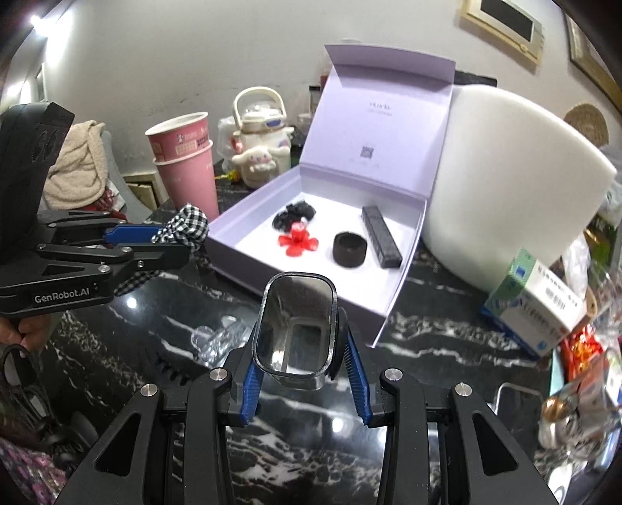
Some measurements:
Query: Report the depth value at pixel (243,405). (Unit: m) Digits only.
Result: 0.067
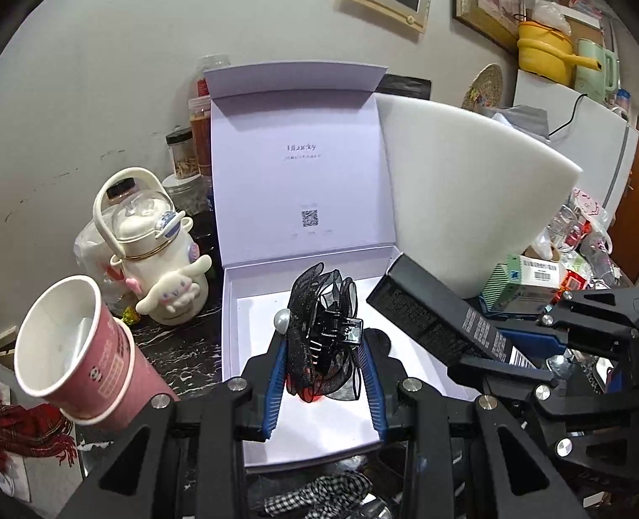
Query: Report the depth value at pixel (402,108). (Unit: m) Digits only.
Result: 0.278
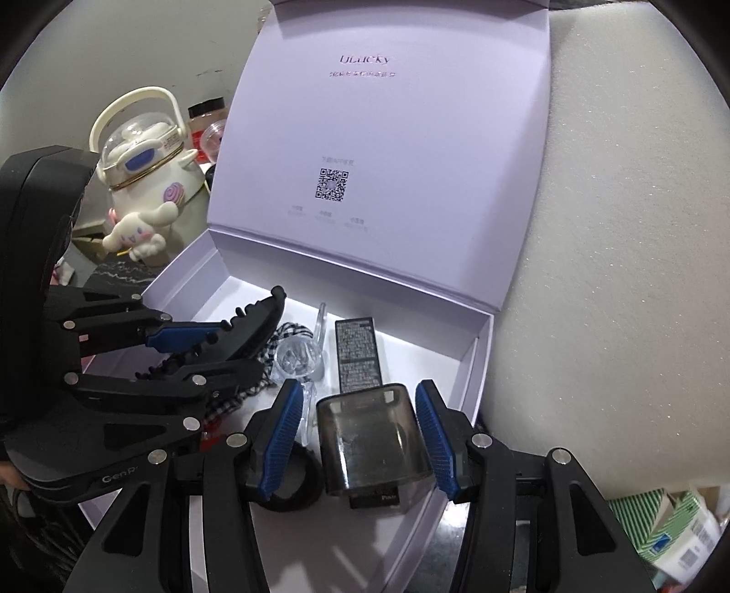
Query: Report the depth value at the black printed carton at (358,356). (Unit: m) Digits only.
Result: 0.168
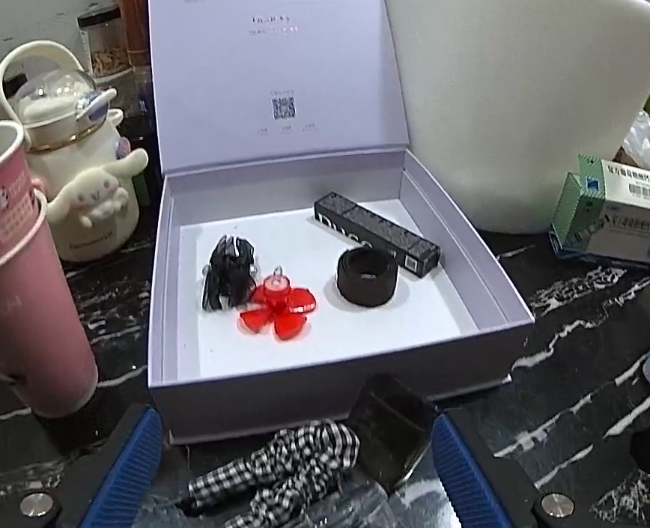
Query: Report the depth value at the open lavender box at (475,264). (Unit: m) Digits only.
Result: 0.318
